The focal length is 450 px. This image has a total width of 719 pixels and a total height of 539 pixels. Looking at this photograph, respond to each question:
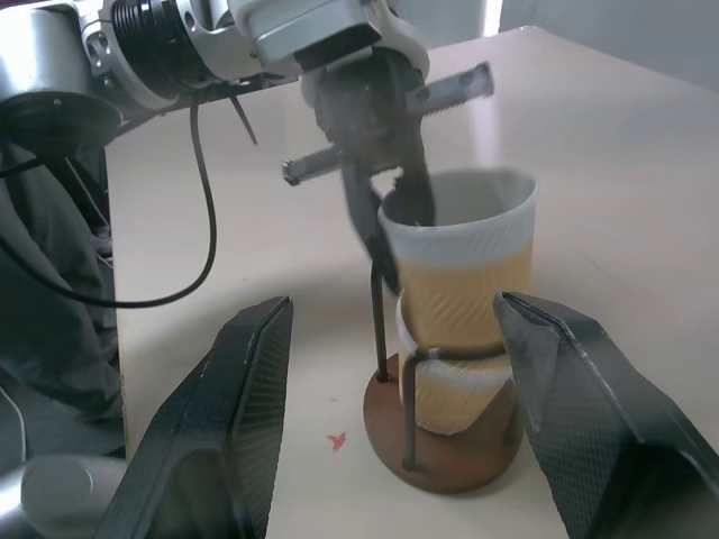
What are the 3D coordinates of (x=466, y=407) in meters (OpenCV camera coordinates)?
(0.061, 0.075, 0.240)

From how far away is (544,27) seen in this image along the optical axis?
0.870 m

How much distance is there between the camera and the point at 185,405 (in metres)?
0.065

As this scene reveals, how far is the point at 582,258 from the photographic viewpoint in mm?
387

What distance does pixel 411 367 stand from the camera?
0.730 ft

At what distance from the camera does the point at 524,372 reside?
0.292 ft

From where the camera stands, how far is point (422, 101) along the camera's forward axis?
189 millimetres

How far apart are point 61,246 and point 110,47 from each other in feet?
2.973

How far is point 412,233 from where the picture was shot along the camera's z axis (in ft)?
0.594

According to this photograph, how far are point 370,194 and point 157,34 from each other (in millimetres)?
139

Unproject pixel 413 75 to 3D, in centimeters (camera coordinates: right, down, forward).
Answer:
(2.7, -8.8, 20.0)

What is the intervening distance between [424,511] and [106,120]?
0.288 metres

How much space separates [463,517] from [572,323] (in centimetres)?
21.9

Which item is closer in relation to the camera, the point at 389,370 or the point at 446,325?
the point at 446,325

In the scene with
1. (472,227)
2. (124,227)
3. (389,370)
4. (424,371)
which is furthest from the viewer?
(124,227)

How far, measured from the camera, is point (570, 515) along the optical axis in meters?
0.071

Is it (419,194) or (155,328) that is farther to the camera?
(155,328)

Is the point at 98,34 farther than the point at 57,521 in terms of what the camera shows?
No

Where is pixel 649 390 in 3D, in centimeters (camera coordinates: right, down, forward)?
(4.3, 1.8, 6.4)

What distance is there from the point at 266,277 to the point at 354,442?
0.172 metres

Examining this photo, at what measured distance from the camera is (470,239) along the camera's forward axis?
0.578ft

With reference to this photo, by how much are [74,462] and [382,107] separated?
17.24 inches

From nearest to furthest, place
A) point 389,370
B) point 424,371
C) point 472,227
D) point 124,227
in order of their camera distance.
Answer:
point 472,227
point 424,371
point 389,370
point 124,227
